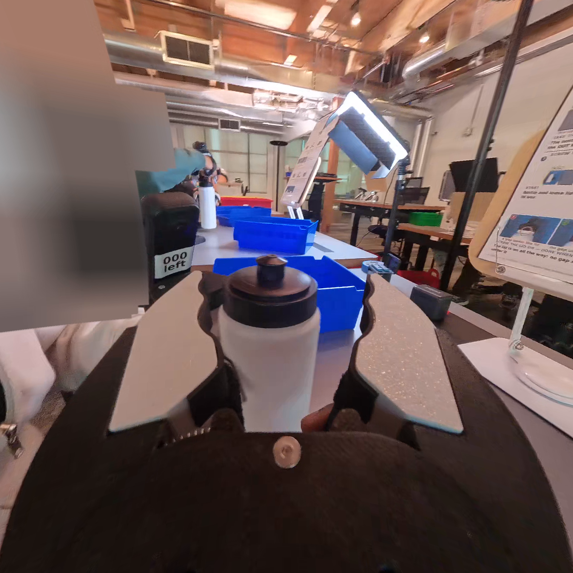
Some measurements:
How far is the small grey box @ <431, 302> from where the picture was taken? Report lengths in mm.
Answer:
537mm
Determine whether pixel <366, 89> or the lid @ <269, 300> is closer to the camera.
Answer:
the lid @ <269, 300>
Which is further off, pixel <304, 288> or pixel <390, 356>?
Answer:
pixel <304, 288>
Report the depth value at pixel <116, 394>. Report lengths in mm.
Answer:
64mm
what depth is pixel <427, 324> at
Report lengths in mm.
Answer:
90mm
